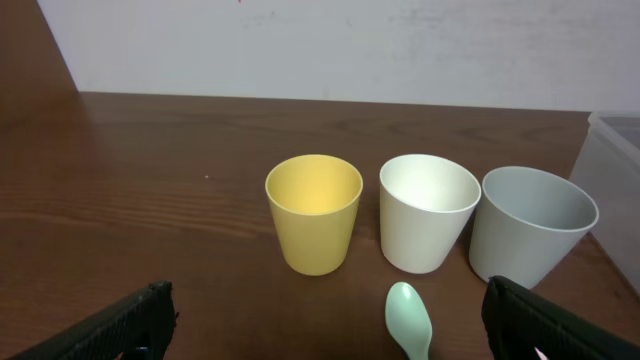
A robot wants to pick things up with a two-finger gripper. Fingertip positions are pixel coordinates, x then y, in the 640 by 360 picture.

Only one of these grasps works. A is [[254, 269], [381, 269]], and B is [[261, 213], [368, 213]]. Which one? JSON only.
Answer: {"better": "B", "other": "misses"}

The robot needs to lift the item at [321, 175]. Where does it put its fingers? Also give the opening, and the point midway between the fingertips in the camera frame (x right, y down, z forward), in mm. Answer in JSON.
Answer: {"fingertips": [[265, 199], [367, 204]], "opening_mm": 86, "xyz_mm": [-5, 18, 273]}

